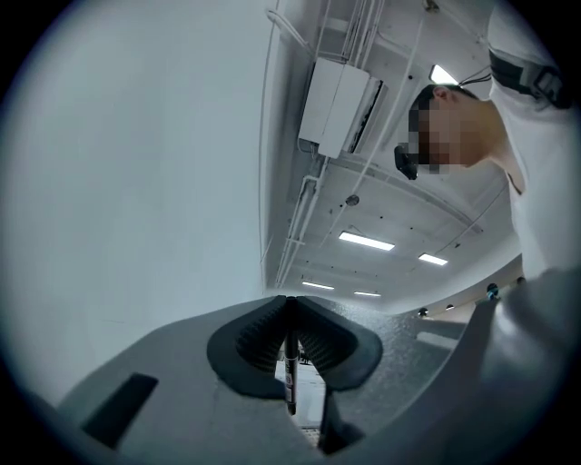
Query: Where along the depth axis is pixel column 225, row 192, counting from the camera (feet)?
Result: 2.1 ft.
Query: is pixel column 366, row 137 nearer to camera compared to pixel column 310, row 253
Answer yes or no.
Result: Yes.
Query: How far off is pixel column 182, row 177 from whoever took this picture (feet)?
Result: 1.1 ft.
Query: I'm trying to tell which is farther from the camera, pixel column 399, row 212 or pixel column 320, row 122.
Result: Pixel column 399, row 212.
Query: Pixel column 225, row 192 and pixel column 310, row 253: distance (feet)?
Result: 15.0 ft.
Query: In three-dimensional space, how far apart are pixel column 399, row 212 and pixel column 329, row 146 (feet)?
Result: 8.7 ft.
